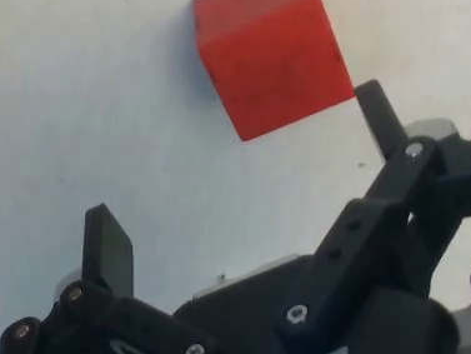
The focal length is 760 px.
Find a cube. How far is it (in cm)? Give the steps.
Position in the image: (276, 44)
Endpoints: (208, 70), (329, 21)
Size in pixels = sqrt((329 - 208)**2 + (70 - 21)**2) = 131 px
Real size ~ 4.8 cm
Distance = focal length * real size / size in pixels = 760 * 4.8 / 131 = 27.8 cm
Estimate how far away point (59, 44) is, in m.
0.351
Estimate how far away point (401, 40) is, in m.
0.345
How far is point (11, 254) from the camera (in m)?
0.436
